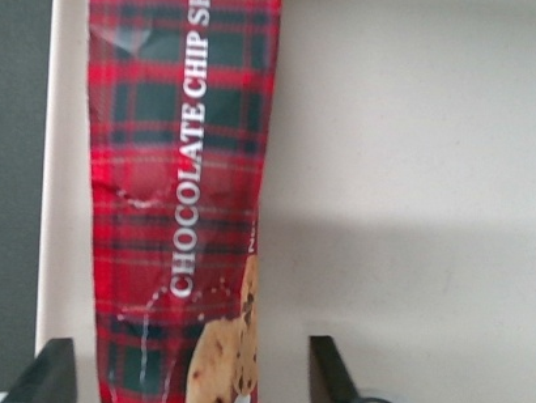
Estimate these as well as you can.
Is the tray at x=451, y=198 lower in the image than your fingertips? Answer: no
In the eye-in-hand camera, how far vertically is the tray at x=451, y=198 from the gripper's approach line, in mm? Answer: up by 44 millimeters
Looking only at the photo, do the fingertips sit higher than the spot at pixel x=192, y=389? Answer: yes
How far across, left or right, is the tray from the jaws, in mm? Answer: right by 94 millimeters
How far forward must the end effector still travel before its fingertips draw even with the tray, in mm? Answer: around 25 millimeters
